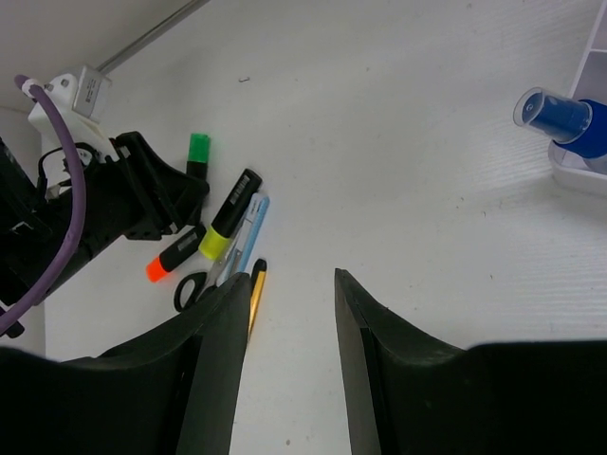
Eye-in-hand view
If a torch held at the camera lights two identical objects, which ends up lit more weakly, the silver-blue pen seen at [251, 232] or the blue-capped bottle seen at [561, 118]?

the silver-blue pen

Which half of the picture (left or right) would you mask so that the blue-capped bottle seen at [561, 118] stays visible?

left

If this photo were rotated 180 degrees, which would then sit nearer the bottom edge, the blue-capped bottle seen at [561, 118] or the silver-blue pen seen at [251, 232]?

the blue-capped bottle

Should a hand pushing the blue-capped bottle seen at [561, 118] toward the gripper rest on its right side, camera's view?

yes

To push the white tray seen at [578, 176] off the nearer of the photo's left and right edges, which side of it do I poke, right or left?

left

